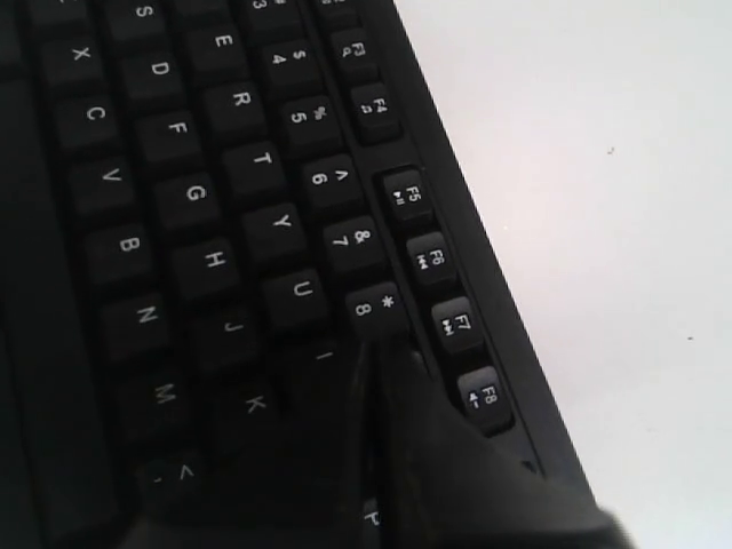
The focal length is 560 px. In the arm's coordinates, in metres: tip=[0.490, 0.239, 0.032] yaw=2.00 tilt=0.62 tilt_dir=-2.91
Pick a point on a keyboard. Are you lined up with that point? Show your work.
Keyboard: pixel (235, 197)
Where the gripper would land if it went straight down: (359, 408)
Gap right in the picture ≈ -0.033 m
Gap up in the picture ≈ 0.053 m
Picture right, in the arm's axes = (cos(yaw), sin(yaw)) = (cos(2.00), sin(2.00)) = (-0.416, 0.909)
Picture up, in the arm's axes = (-sin(yaw), cos(yaw)) = (-0.909, -0.416)
Move = gap right × picture right + gap up × picture up = -0.033 × (-0.416, 0.909) + 0.053 × (-0.909, -0.416) = (-0.034, -0.052) m
Target = tip + move = (0.490, 0.239) + (-0.034, -0.052) = (0.456, 0.187) m
Length of the move = √((-0.034)² + (-0.052)²) = 0.062 m
Lined up (within 0.02 m)? 0.062 ≥ 0.02, so no
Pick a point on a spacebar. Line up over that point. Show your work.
Spacebar: pixel (62, 423)
Where the gripper would land if it went straight down: (359, 408)
Gap right in the picture ≈ -0.068 m
Gap up in the picture ≈ -0.004 m
Picture right, in the arm's axes = (cos(yaw), sin(yaw)) = (cos(2.00), sin(2.00)) = (-0.416, 0.909)
Picture up, in the arm's axes = (-sin(yaw), cos(yaw)) = (-0.909, -0.416)
Move = gap right × picture right + gap up × picture up = -0.068 × (-0.416, 0.909) + (-0.004) × (-0.909, -0.416) = (0.032, -0.060) m
Target = tip + move = (0.490, 0.239) + (0.032, -0.060) = (0.522, 0.179) m
Length of the move = √(0.032² + (-0.060)²) = 0.068 m
Lined up to begin with (within 0.02 m)? 0.068 ≥ 0.02, so no
